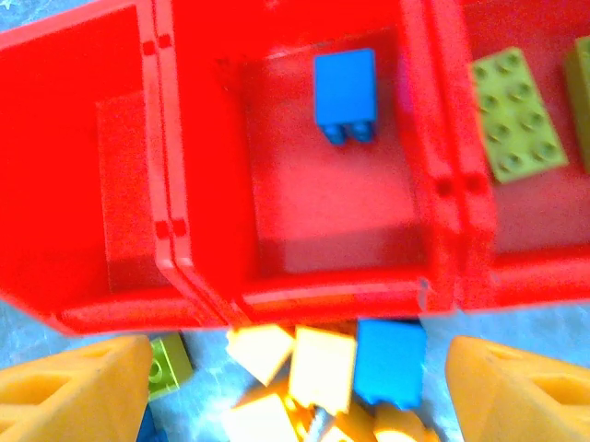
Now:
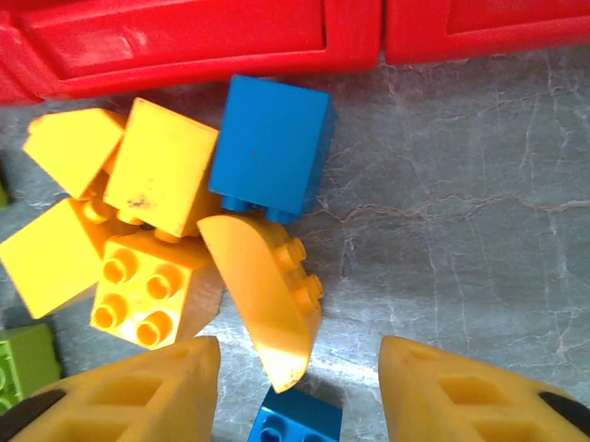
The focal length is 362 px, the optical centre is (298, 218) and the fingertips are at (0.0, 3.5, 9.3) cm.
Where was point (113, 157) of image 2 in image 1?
[289, 358]
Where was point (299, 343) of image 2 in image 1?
out of view
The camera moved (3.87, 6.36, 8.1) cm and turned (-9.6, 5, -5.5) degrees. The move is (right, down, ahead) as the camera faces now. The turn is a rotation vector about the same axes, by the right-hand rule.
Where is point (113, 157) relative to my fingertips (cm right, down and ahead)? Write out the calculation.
In image 1: (289, 358)
Lens distortion: small
Without the rotation = (289, 358) rotated by (9.6, -5, 5.5) degrees = (248, 290)
Shift in x = 248 - 113 = 135 px
Pixels from centre = 248 - 298 = -50 px
Depth = (focal length · move right - pixels from centre · move ahead) / shift = (362 · 3.87 - (-50) · 8.1) / 135 = (1400.94 - (-405)) / 135 = 1805.94 / 135 = 13.4 cm
Right of the camera = (x - centre x) · depth / focal length = (113 - 298) · 13.4 / 362 = -6.8 cm
Down from the camera = (y - centre y) · depth / focal length = (157 - 218) · 13.4 / 362 = -2.3 cm
From the fingertips = (right, down, depth) - fingertips = (-6.8, -2.3, 13.4) - (0.0, 3.5, 9.3) = (-6.8, -5.8, 4.1) cm
Between the fingers? no
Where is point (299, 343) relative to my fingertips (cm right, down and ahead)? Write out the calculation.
In image 1: out of view, so can't triangulate
Depth ≈ 11.6 cm
Right of the camera = (x - centre x) · depth / focal length = (299 - 298) · 11.6 / 362 = 0.0 cm
Down from the camera = (y - centre y) · depth / focal length = (343 - 218) · 11.6 / 362 = 4.0 cm
From the fingertips = (right, down, depth) - fingertips = (0.0, 4.0, 11.6) - (0.0, 3.5, 9.3) = (0.0, 0.5, 2.3) cm
Between the fingers? no
